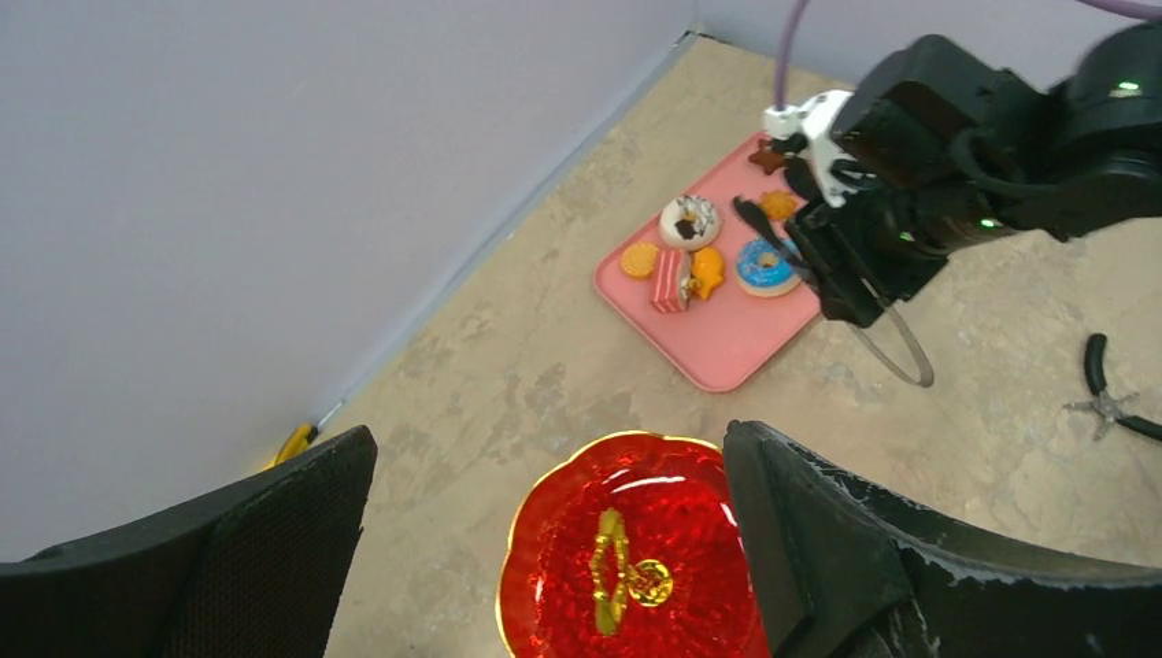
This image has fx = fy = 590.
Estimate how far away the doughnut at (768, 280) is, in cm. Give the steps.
True size ~ 6.3 cm
Edges: (741, 248), (780, 294)
Apparent size = sqrt((780 - 741)**2 + (294 - 248)**2) = 60 px
Distance = focal length * true size / apparent size = 590 * 6.3 / 60 = 62.0 cm
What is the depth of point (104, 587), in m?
0.06
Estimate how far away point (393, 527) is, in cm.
61.6
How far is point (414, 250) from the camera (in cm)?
70.6
